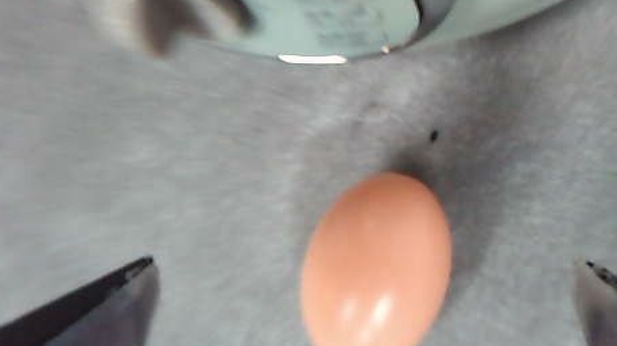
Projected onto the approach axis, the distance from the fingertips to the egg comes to 1.2 inches.
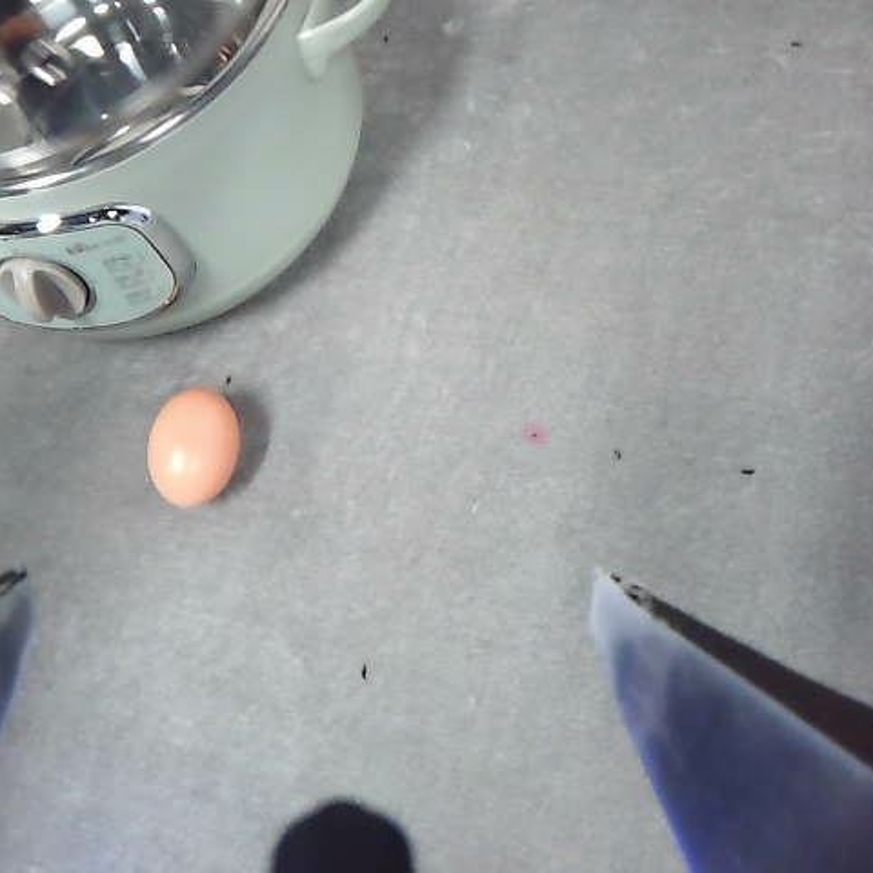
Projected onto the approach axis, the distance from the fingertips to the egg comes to 9.2 inches.
